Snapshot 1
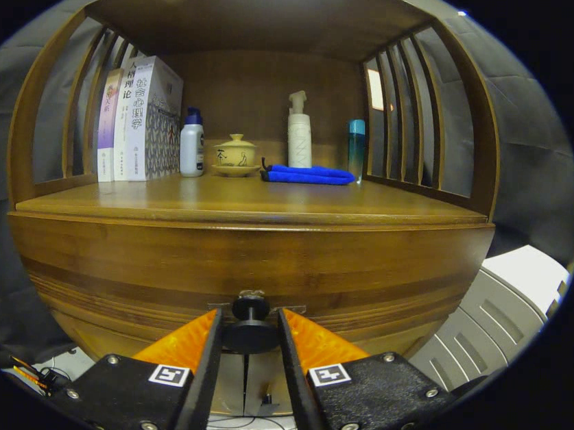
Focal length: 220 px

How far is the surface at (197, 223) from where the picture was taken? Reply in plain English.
Along the camera's viewing axis, the surface at (197, 223) is 13.7 centimetres out.

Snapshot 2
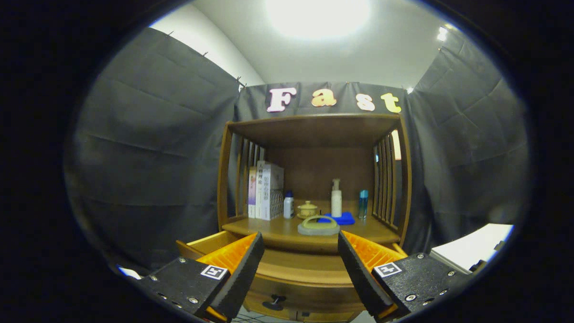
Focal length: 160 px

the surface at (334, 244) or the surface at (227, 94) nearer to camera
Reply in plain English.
Between the surface at (334, 244) and the surface at (227, 94), the one more in the foreground is the surface at (334, 244).

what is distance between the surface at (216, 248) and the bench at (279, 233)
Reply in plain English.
The distance of the surface at (216, 248) from the bench at (279, 233) is about 20.5 centimetres.

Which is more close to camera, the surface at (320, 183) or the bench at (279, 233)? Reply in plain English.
Of the surface at (320, 183) and the bench at (279, 233), the lower depth value goes to the bench at (279, 233).

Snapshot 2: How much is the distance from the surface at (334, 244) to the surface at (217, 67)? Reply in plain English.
From the surface at (334, 244) to the surface at (217, 67) it is 183.4 centimetres.

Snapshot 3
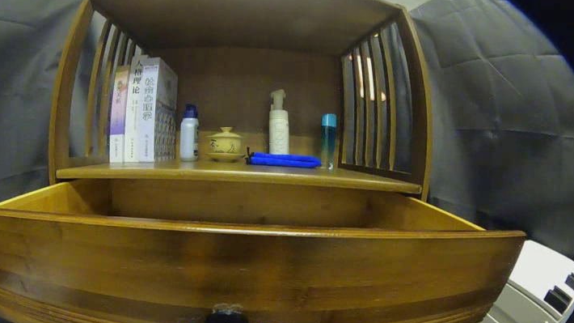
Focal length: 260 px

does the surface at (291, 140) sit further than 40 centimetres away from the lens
Yes.

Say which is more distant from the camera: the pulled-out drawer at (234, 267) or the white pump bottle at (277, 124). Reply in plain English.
Between the pulled-out drawer at (234, 267) and the white pump bottle at (277, 124), the one lying at greater depth is the white pump bottle.

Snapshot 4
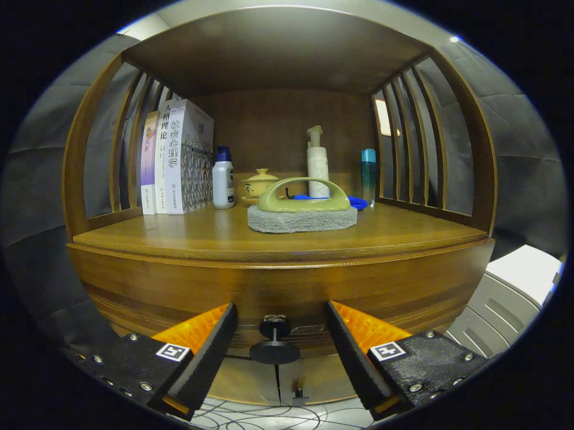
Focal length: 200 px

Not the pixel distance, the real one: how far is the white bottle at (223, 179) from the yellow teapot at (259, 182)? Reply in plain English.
Straight-line distance, the white bottle at (223, 179) to the yellow teapot at (259, 182): 6.8 centimetres.

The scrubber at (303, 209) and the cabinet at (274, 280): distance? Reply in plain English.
The 3D distance between the scrubber at (303, 209) and the cabinet at (274, 280) comes to 9.8 centimetres.

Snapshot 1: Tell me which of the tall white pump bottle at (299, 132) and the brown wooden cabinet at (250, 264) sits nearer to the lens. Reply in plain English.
Comparing the tall white pump bottle at (299, 132) and the brown wooden cabinet at (250, 264), the smaller distance from the camera belongs to the brown wooden cabinet.

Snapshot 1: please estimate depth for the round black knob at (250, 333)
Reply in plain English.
Measured from the camera, the round black knob at (250, 333) is 11.7 centimetres away.

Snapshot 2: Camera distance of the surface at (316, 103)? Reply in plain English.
The estimated depth of the surface at (316, 103) from the camera is 125.4 centimetres.

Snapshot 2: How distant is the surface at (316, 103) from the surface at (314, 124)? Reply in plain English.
In the real scene, the surface at (314, 124) and the surface at (316, 103) are separated by 93.0 centimetres, point to point.

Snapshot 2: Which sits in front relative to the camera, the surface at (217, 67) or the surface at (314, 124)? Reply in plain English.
Between the surface at (217, 67) and the surface at (314, 124), the lens is nearest to the surface at (314, 124).

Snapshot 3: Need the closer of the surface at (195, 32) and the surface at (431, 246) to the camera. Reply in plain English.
Measured from the camera, the closer of the surface at (195, 32) and the surface at (431, 246) is the surface at (431, 246).

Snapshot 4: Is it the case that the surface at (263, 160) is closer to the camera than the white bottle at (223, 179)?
No.

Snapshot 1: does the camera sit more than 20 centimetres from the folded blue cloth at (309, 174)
Yes.

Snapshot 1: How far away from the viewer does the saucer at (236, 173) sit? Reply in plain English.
From where the picture was taken, the saucer at (236, 173) is about 36.2 centimetres away.

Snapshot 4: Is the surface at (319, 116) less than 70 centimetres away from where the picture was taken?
Yes.

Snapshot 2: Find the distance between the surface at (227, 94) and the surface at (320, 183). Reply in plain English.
The straight-line distance between the surface at (227, 94) and the surface at (320, 183) is 133.5 centimetres.

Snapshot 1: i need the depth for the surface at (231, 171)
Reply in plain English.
From where the picture was taken, the surface at (231, 171) is about 35.8 centimetres away.

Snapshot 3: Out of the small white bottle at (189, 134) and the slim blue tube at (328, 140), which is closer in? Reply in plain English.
Comparing the small white bottle at (189, 134) with the slim blue tube at (328, 140), the nearer to the camera is the small white bottle.

